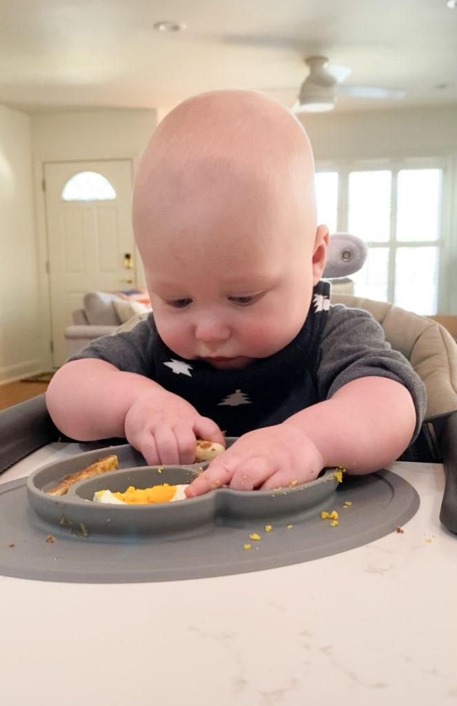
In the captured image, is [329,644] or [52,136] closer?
[329,644]

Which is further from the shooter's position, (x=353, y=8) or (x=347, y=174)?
(x=347, y=174)

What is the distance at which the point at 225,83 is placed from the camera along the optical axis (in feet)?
17.4

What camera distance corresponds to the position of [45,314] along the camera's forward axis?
6.45 metres

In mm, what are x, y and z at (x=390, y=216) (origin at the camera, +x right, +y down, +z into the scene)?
(1660, -1395, 6254)

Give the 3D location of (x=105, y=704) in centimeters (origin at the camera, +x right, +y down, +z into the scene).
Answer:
(-5, 15, 26)

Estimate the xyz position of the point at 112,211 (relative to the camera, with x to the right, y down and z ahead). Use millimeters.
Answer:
(-1185, -1441, 6207)

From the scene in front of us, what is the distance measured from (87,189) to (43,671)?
6.45 metres

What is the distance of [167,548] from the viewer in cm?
41

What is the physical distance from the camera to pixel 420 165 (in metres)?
6.21

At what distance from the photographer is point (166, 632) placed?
0.31 metres

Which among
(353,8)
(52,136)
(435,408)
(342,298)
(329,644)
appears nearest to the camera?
(329,644)

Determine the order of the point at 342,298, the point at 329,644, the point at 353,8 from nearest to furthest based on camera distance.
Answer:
the point at 329,644 < the point at 342,298 < the point at 353,8

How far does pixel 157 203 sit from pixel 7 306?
5.72 meters

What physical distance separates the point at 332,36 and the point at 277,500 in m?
4.44

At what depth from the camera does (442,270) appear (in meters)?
6.30

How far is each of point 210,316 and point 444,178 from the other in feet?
20.6

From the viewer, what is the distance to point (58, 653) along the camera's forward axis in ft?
0.97

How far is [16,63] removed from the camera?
455cm

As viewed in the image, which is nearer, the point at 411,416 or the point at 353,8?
the point at 411,416

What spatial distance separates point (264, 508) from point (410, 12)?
13.7 feet

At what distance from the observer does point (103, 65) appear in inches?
185

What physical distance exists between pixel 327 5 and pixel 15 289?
3856mm
